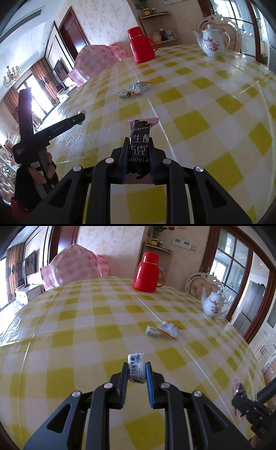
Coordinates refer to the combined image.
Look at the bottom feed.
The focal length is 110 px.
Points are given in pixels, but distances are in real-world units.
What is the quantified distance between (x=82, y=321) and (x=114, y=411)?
237 millimetres

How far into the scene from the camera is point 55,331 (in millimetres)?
212

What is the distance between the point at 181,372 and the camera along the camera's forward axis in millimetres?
199

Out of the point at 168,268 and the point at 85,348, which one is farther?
the point at 168,268

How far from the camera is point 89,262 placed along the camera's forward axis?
0.81m

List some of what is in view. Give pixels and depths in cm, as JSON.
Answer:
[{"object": "yellow checked table", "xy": [86, 332], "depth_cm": 23.2}, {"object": "white chair", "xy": [198, 283], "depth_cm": 104.0}, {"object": "red thermos jug", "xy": [146, 272], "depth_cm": 48.6}, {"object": "white flowered teapot", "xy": [213, 303], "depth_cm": 45.2}, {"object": "small white-and-blue wrapped candy", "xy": [136, 367], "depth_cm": 11.5}]

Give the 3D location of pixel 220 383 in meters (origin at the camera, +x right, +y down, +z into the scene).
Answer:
(0.205, 0.109, 0.186)

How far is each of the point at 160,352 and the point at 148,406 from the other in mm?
125

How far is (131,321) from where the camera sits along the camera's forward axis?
0.996 ft

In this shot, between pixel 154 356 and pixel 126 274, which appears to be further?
pixel 126 274

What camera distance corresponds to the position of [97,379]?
0.16m

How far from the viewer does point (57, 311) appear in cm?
27.8

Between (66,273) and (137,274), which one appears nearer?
(137,274)

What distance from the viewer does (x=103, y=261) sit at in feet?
3.12

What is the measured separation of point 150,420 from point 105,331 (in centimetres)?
21.2

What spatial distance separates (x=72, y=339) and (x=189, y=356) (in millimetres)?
280

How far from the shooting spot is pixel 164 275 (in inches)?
46.78

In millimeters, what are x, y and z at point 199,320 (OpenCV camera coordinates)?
(280, -86, 421)
